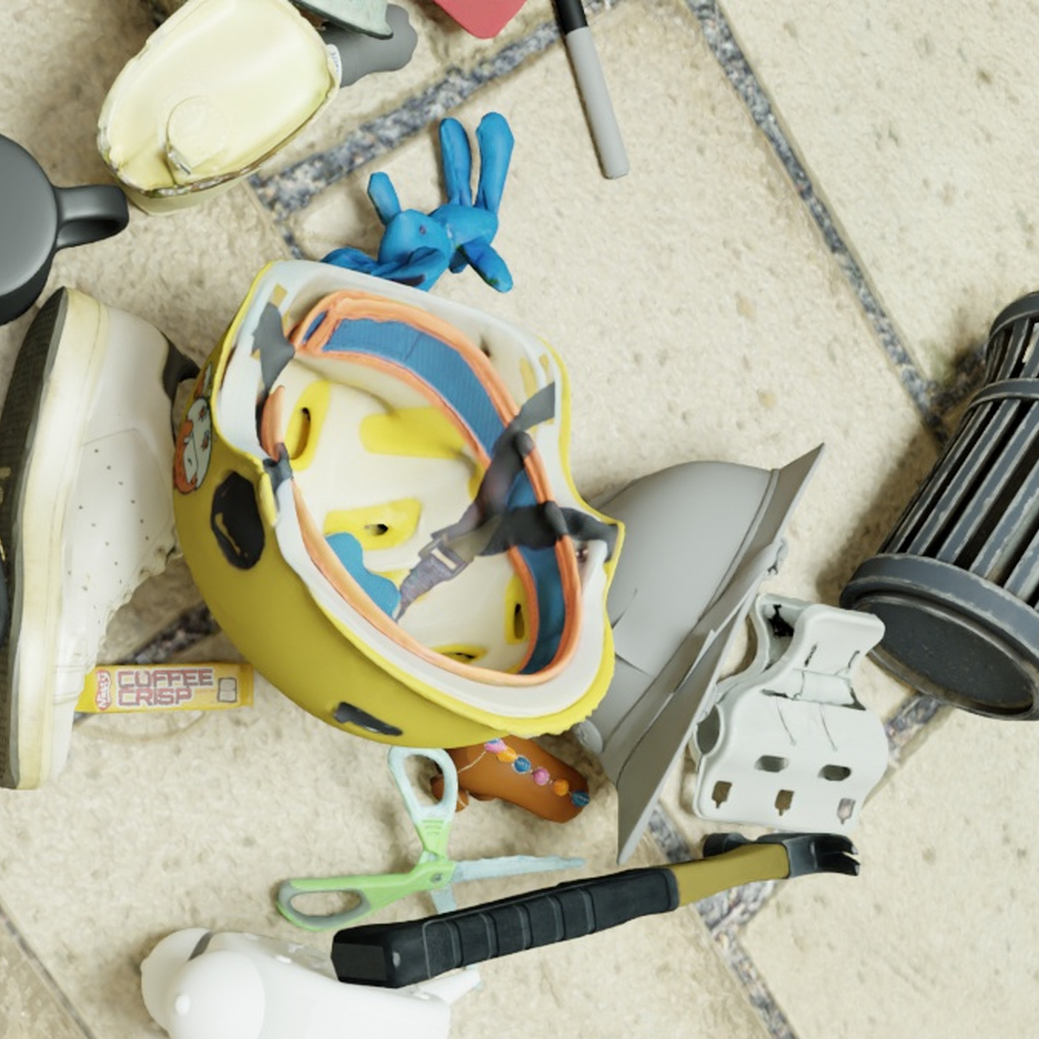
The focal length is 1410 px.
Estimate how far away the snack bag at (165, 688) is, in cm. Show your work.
Opposite edges: (81, 691), (254, 687)
Physical size ≈ 8.9 cm
Size in pixels = √((254 - 81)² + (691 - 687)²) = 173 px
Distance from the camera = focal length · physical size / size in pixels = 1410 · 8.9 / 173 = 72.5 cm
